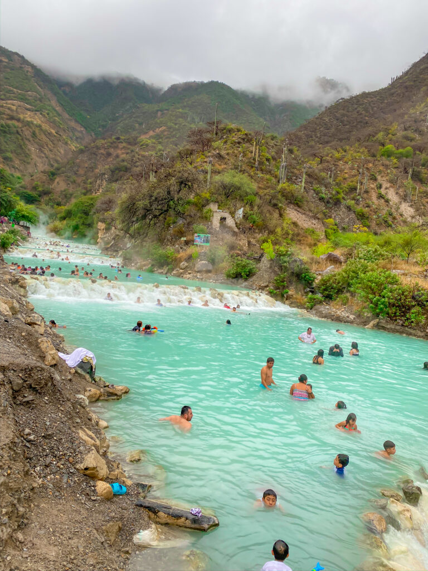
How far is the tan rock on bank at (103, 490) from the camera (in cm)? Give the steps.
Edges: (104, 481), (104, 499)
Physical size ≈ 18.7 cm
Size in pixels = 499 − 481 = 18 px
Focal length ≈ 370 px
Depth = focal length × physical size ÷ size in pixels = 370 × 18.7 ÷ 18 = 384.4 cm
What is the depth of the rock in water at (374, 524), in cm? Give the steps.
Edges: (363, 521), (386, 521)
Physical size ≈ 27.4 cm
Size in pixels = 386 − 363 = 23 px
Depth = focal length × physical size ÷ size in pixels = 370 × 27.4 ÷ 23 = 440.8 cm
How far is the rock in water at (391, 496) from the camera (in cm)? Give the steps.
Edges: (380, 492), (402, 498)
Physical size ≈ 32.4 cm
Size in pixels = √((402 − 380)² + (498 − 492)²) = 23 px
Depth = focal length × physical size ÷ size in pixels = 370 × 32.4 ÷ 23 = 521.2 cm
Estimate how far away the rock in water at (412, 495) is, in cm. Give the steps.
Edges: (412, 481), (412, 505)
Physical size ≈ 33.9 cm
Size in pixels = 505 − 481 = 24 px
Depth = focal length × physical size ÷ size in pixels = 370 × 33.9 ÷ 24 = 522.6 cm
